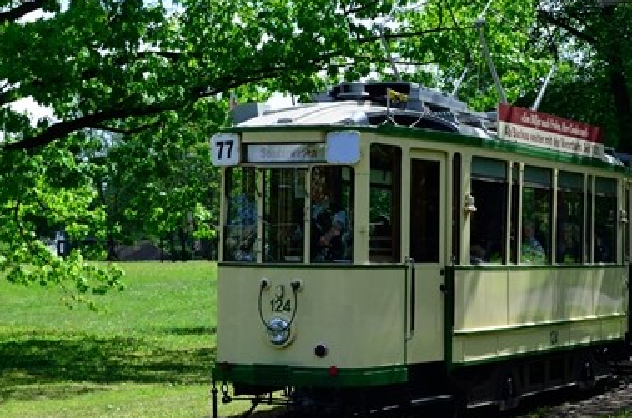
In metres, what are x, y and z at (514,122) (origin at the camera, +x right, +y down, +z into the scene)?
(2.33, -1.02, 16.34)

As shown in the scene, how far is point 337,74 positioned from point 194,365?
5.90 meters

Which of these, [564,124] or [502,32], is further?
[502,32]

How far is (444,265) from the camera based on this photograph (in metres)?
15.0

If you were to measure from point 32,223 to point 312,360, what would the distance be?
15314mm

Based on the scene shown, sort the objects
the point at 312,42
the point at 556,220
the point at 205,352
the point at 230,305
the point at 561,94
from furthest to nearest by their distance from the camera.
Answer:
the point at 561,94 > the point at 205,352 > the point at 312,42 > the point at 556,220 > the point at 230,305

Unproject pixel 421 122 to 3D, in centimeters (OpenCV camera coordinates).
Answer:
(111, -92, 1477)

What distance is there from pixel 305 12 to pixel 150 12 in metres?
2.70

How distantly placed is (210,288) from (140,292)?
2.89m

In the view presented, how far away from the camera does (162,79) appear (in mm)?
24620

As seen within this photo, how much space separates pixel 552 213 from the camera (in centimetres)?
1773

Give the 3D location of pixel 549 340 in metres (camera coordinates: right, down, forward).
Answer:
(2.98, 1.68, 17.86)

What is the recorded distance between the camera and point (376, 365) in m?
14.0

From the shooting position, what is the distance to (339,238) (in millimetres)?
14003

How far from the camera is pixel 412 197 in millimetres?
14508

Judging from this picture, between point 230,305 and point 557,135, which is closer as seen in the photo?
point 230,305

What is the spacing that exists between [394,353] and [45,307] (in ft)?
119

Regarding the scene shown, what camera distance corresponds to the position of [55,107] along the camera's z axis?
24.4 meters

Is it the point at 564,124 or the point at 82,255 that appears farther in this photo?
the point at 82,255

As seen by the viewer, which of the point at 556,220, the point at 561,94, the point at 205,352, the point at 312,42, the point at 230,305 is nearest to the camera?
the point at 230,305

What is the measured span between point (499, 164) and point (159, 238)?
42.8 feet

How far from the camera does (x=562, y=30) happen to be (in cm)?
4212

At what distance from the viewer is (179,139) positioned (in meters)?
27.8
